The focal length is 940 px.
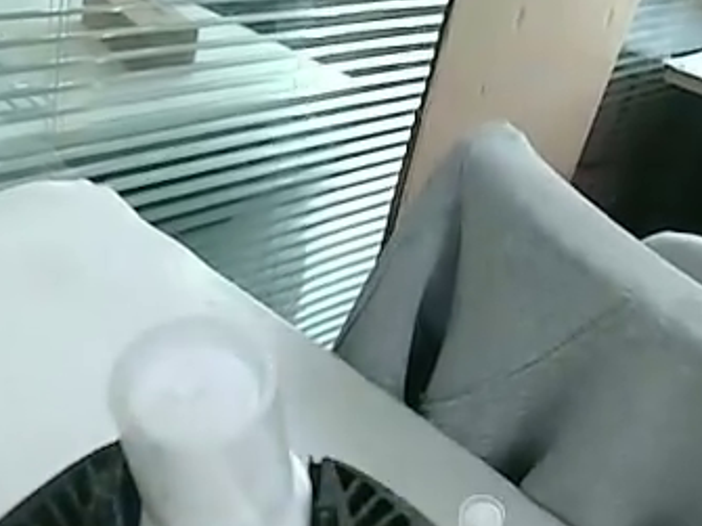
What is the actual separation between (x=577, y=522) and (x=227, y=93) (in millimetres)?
669

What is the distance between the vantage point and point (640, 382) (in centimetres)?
57.7

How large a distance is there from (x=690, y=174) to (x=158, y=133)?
1522mm

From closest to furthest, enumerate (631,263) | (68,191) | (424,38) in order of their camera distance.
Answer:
(631,263) < (68,191) < (424,38)

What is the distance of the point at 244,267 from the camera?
1.277m

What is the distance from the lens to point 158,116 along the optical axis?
3.393 ft

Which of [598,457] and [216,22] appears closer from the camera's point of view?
[598,457]

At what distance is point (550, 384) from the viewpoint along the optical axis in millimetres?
627

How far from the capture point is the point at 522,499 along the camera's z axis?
0.635 metres

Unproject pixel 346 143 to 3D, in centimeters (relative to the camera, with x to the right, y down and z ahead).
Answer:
(-0.7, -16.5, 132.2)

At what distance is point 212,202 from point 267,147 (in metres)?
0.100

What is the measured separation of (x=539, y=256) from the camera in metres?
0.599

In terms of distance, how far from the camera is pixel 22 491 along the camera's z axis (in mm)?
508

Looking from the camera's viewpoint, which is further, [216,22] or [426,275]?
[216,22]

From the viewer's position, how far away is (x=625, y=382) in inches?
23.00

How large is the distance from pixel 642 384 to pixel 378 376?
0.669ft

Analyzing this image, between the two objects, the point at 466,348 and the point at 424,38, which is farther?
the point at 424,38

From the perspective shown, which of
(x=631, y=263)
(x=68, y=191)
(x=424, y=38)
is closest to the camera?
(x=631, y=263)

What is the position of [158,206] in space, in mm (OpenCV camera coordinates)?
(-226, -67, 1099)

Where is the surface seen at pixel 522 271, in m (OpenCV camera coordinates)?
(0.108, 0.006, 0.612)

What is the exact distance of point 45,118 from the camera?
91.8 centimetres

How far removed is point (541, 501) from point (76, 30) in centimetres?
60.8

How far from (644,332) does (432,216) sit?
165 millimetres
